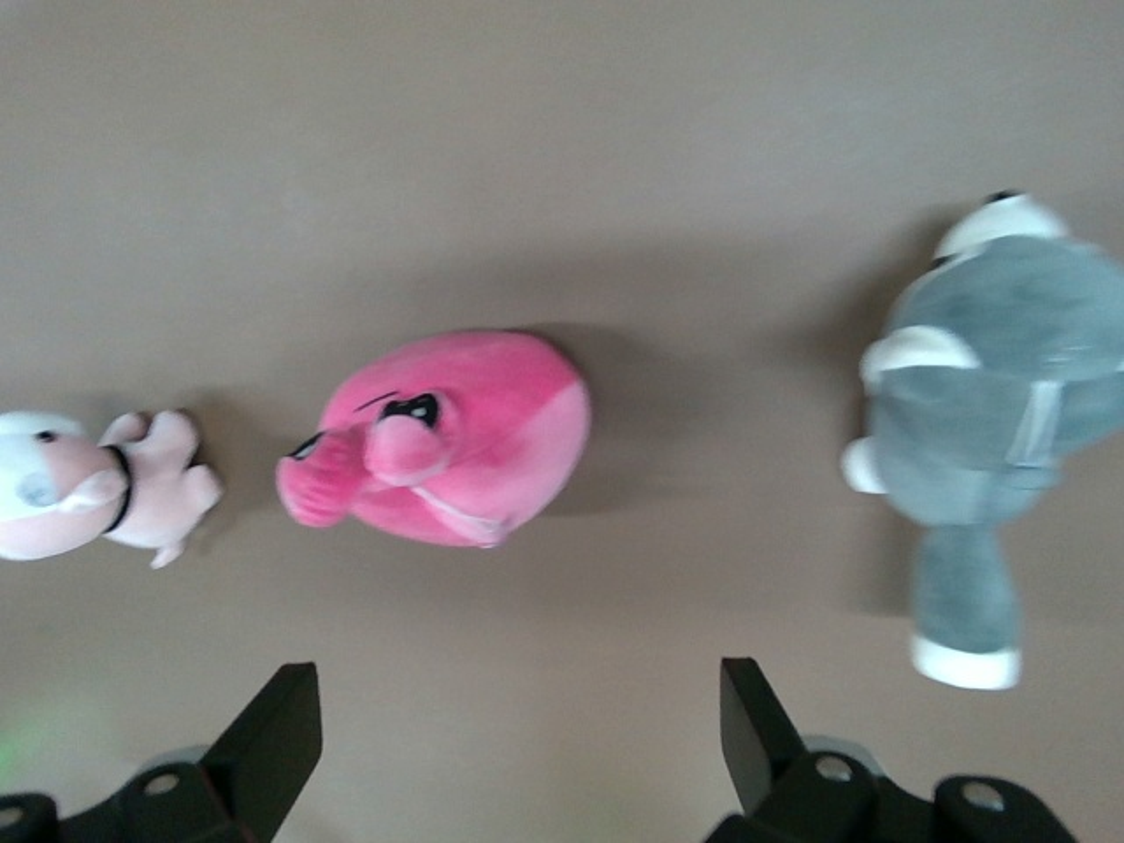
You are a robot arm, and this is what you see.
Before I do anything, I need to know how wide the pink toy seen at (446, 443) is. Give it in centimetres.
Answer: I'd say 17.7cm.
